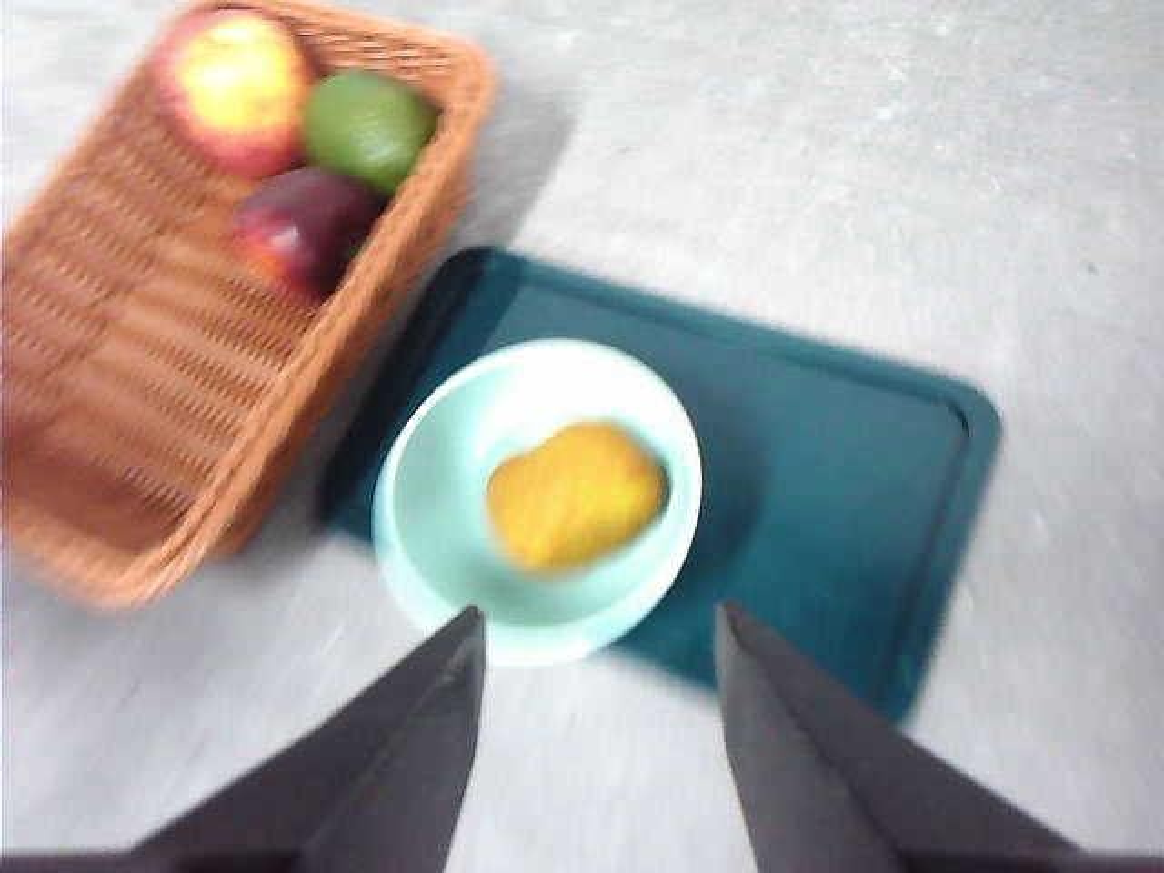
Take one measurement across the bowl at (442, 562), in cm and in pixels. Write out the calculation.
True size ≈ 12.0 cm
Edges: (400, 433), (680, 565)
Size in pixels = √((680 − 400)² + (565 − 433)²) = 310 px
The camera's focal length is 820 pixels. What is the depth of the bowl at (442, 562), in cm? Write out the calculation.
Depth = focal length × true size / size in pixels = 820 × 12.0 / 310 = 31.7 cm
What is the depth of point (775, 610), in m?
0.324
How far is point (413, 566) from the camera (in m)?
0.306
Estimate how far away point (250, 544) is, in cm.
37.7
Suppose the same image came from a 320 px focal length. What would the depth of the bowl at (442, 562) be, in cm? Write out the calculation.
Depth = focal length × true size / size in pixels = 320 × 12.0 / 310 = 12.4 cm
